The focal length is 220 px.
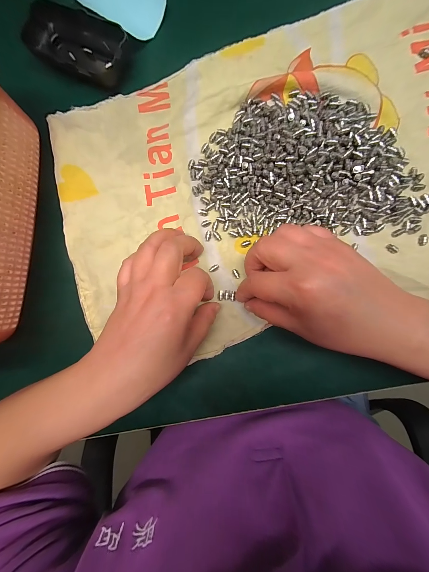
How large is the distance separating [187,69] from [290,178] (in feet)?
0.536

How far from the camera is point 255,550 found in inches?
5.67

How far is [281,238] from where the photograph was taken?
0.166 meters

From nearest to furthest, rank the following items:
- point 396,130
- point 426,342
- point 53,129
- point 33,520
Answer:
point 426,342 < point 33,520 < point 396,130 < point 53,129

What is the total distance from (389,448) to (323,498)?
8.0 centimetres

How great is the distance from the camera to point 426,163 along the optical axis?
210 millimetres

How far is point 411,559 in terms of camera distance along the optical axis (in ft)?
0.457

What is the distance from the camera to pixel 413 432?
0.347 metres

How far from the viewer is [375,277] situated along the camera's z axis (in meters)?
0.151

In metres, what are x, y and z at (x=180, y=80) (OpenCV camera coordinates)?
(-0.036, -0.218, 0.234)

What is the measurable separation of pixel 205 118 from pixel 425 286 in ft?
0.880

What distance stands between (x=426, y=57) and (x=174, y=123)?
252 millimetres

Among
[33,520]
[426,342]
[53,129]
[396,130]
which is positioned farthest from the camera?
[53,129]

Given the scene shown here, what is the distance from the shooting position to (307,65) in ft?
0.730

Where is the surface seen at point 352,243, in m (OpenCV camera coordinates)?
(0.133, -0.041, 0.213)

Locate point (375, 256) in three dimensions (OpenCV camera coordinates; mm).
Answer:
(155, -28, 211)

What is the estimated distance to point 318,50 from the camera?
219 millimetres

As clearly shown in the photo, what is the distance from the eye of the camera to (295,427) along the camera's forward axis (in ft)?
0.689

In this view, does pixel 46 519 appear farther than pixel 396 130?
No

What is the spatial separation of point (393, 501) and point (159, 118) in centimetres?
39.4

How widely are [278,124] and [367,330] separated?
0.192m

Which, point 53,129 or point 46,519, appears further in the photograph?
point 53,129

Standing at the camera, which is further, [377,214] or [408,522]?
[377,214]
